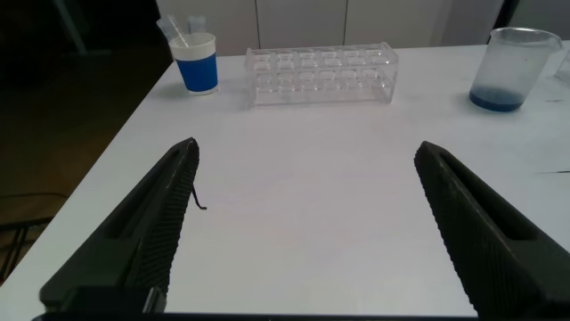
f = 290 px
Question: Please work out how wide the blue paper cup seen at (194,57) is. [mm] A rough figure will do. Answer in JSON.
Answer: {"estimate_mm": 63}

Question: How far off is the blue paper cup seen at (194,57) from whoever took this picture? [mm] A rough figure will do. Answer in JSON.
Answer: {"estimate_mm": 476}

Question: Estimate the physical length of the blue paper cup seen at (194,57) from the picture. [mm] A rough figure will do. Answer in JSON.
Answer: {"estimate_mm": 105}

